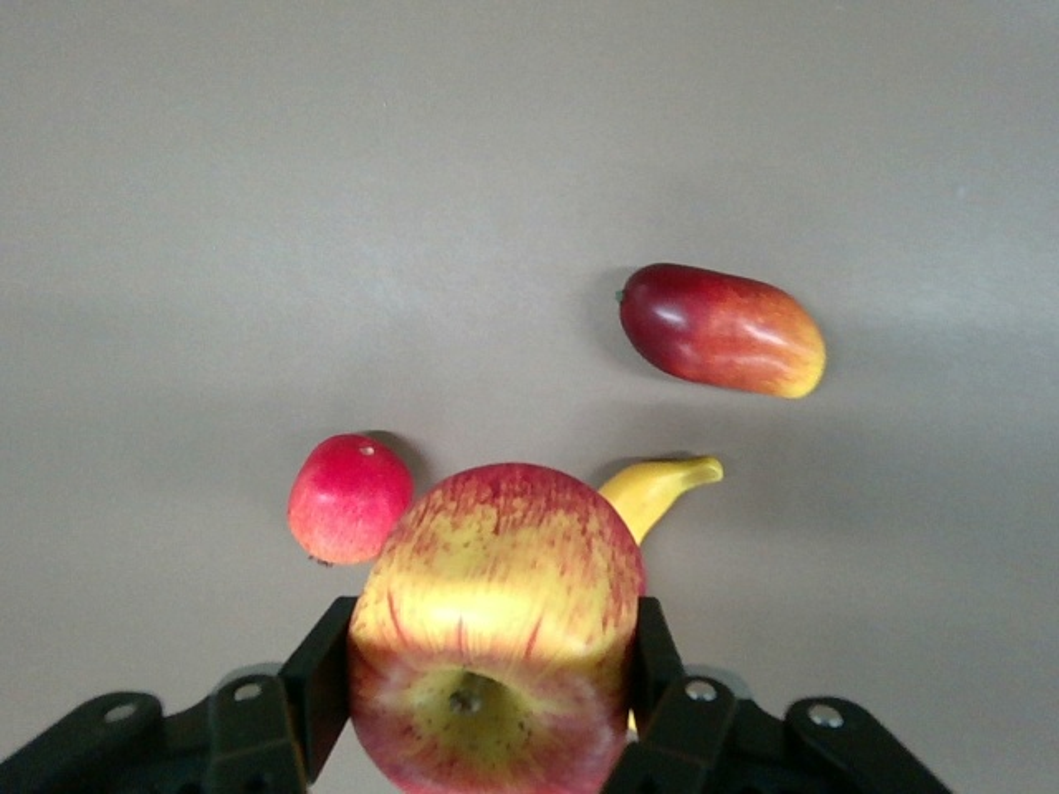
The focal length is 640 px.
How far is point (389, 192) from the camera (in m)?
0.408
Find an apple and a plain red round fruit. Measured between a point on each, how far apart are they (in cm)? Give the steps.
Apple: pixel (493, 621), depth ≈ 12.3 cm
Plain red round fruit: pixel (351, 492), depth ≈ 37.2 cm
Gap across the image ≈ 9.9 cm
Depth gap = 37.2 - 12.3 = 24.9 cm
Total distance = √(gap across the image² + depth gap²) = √(9.9² + 24.9²) = 26.8 cm
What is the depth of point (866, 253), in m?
0.382
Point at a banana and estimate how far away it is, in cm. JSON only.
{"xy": [646, 488], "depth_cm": 38.8}
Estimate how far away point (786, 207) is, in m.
0.383
